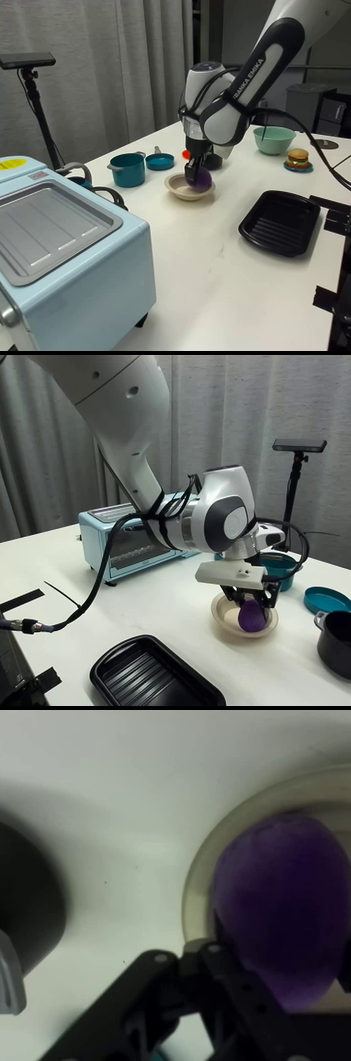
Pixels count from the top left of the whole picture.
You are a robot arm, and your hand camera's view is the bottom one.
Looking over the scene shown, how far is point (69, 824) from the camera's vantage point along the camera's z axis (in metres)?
0.226

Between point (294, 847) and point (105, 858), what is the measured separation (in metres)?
0.134

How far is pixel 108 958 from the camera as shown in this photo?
0.273 m

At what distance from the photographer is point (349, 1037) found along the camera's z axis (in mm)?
84

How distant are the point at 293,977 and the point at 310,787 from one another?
7.6 cm

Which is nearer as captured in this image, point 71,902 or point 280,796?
point 280,796

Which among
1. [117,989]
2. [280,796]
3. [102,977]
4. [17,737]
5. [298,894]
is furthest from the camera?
[102,977]

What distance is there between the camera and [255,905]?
5.24 inches

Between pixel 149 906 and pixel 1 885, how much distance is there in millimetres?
85

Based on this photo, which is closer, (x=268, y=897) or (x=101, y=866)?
(x=268, y=897)

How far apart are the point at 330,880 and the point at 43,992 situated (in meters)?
0.271

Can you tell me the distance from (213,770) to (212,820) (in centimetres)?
2.7

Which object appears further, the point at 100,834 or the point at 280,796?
the point at 100,834

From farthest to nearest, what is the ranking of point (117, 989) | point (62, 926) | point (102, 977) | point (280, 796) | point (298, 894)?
point (102, 977)
point (62, 926)
point (280, 796)
point (298, 894)
point (117, 989)

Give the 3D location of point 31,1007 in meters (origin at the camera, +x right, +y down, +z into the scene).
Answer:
(-0.129, 0.110, 0.333)

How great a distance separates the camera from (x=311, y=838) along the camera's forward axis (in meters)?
0.129

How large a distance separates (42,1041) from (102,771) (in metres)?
0.277

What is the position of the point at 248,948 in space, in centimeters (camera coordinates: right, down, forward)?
(2.8, 2.5, 13.6)

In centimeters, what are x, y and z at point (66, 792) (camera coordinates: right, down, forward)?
(-6.3, -5.5, 21.5)

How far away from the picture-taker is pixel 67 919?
0.265 metres

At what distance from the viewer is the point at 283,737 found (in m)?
0.165

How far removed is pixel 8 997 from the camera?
190mm

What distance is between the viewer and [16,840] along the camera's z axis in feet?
0.757
